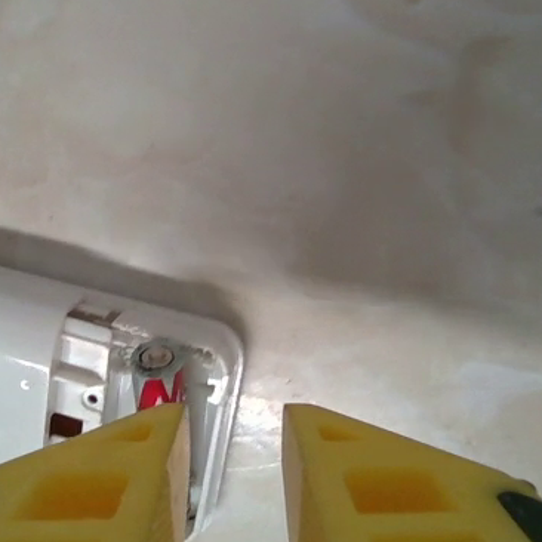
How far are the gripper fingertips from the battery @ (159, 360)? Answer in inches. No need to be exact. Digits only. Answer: 1
